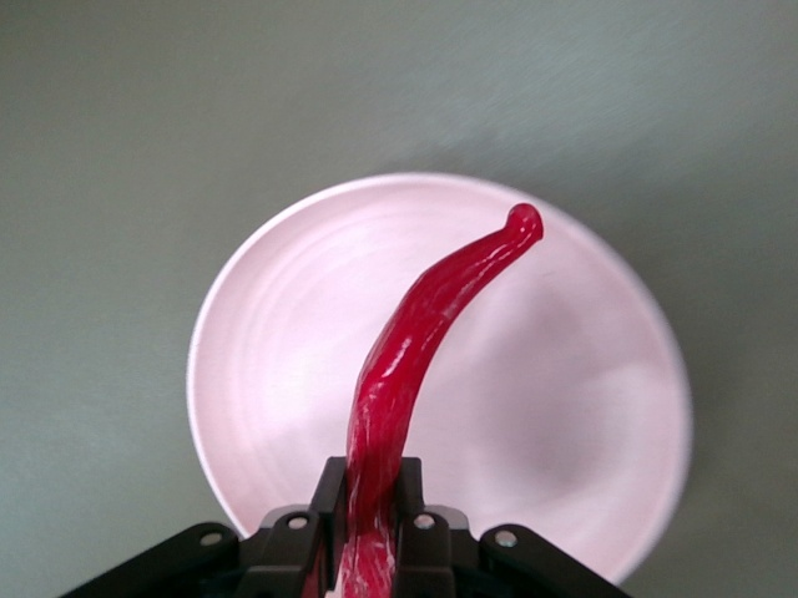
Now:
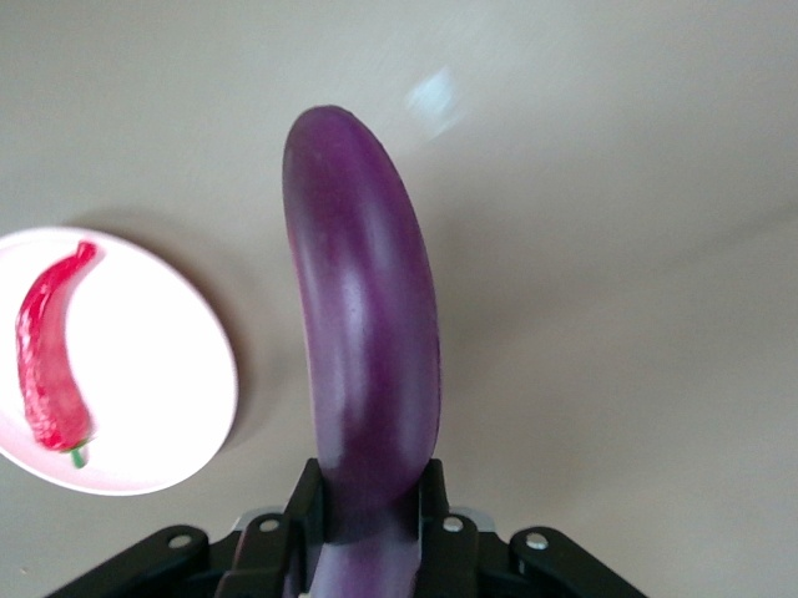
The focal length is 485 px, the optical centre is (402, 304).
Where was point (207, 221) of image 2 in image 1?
[617, 129]
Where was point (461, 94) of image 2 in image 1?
out of view
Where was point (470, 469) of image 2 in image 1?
out of view
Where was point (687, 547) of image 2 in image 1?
out of view
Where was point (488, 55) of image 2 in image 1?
out of view
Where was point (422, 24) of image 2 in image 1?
out of view
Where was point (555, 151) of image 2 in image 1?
out of view
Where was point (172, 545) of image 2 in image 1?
on the gripper
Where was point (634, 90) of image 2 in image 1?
out of view
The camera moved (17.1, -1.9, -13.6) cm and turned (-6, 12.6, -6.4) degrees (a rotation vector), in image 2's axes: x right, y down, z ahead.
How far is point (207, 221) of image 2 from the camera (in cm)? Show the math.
In image 1: (617, 129)
Lens distortion: small
Without the rotation = (617, 129) rotated by (6, -12.6, 6.4) degrees = (525, 104)
Shift in x = 525 − 207 = 318 px
Pixels from centre = 525 − 402 = 123 px
Depth = (focal length × move right − pixels from centre × move ahead) / shift = (485 × 17.1 − 123 × (-13.6)) / 318 = (8293.5 − (-1672.8)) / 318 = 9966.3 / 318 = 31.3 cm
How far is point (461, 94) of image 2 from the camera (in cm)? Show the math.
In image 1: out of view, so can't triangulate
Estimated depth ≈ 28.2 cm
